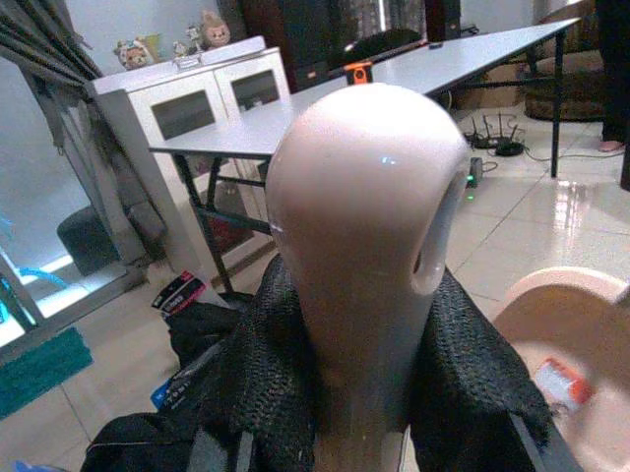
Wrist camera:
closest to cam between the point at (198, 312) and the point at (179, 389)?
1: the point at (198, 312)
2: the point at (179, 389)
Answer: 2: the point at (179, 389)
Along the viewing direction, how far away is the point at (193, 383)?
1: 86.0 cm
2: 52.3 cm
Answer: 1: 86.0 cm
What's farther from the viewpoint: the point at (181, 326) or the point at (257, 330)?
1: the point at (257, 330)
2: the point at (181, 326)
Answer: 2: the point at (181, 326)
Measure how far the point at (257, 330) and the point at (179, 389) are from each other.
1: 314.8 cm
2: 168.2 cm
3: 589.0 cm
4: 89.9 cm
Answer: 4: 89.9 cm
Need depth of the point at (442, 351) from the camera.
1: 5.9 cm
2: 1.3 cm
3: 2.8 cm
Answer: 1: 5.9 cm
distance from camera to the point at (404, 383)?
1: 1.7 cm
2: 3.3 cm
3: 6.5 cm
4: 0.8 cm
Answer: 3: 6.5 cm
